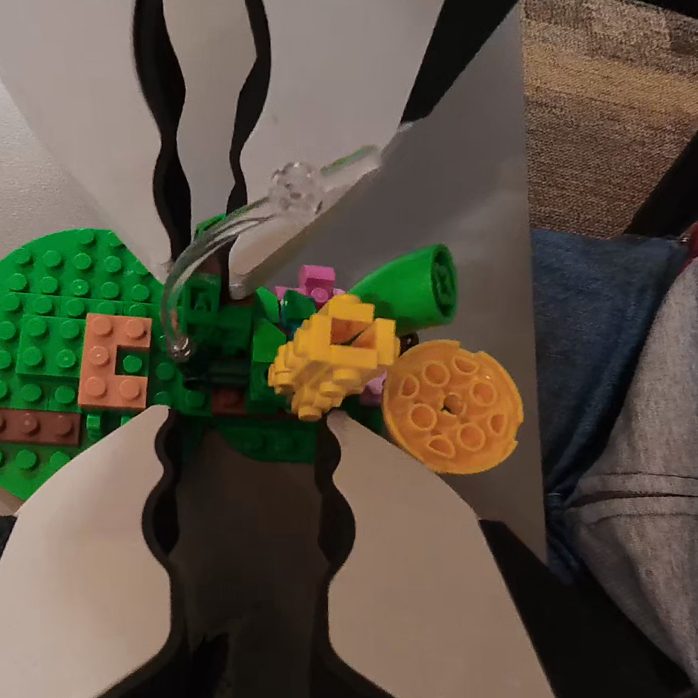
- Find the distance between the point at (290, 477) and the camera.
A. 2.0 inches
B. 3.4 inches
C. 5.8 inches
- C.
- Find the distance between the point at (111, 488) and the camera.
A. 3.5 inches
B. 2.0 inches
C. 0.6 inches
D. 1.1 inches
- A.
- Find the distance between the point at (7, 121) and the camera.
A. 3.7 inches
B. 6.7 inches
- B.
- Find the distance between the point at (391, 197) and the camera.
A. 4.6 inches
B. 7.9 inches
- B.
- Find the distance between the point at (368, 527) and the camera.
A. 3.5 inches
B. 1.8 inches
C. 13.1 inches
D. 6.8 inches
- A.
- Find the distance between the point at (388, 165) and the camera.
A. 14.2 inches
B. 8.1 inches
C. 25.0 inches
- B.
